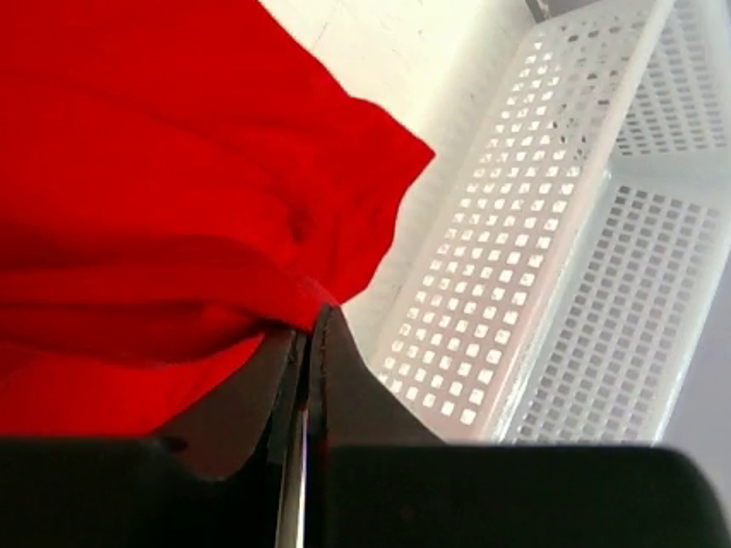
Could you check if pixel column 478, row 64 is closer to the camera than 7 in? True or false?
False.

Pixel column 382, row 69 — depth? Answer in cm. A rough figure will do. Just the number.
35

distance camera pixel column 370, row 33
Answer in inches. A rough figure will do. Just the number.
13

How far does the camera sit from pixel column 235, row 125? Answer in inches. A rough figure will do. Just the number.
11

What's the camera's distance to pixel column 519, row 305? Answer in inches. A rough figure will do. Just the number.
13

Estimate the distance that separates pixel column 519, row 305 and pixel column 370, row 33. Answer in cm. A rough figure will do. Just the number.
16

